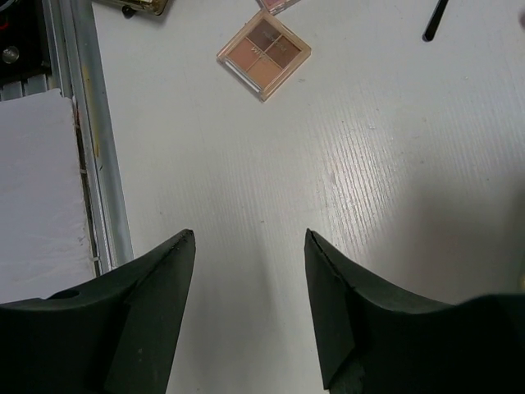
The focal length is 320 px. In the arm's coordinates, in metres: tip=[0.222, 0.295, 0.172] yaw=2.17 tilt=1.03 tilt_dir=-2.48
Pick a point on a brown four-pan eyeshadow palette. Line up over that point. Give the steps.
Brown four-pan eyeshadow palette: at (265, 52)
Where the gripper would land: (272, 242)
Error right in the picture ≈ -0.007 m
Error up in the picture ≈ 0.186 m
Picture right, in the arm's axes = (cos(yaw), sin(yaw)) = (cos(2.17), sin(2.17)) = (-0.564, 0.826)
Picture up, in the arm's axes = (-sin(yaw), cos(yaw)) = (-0.826, -0.564)
Move = error right × picture right + error up × picture up = -0.007 × (-0.564, 0.826) + 0.186 × (-0.826, -0.564) = (-0.150, -0.111) m
Target = tip + move = (0.222, 0.295) + (-0.150, -0.111) = (0.072, 0.184) m
Length of the move = √((-0.150)² + (-0.111)²) = 0.187 m
Lined up to begin with (within 0.02 m)? 0.187 ≥ 0.02, so no
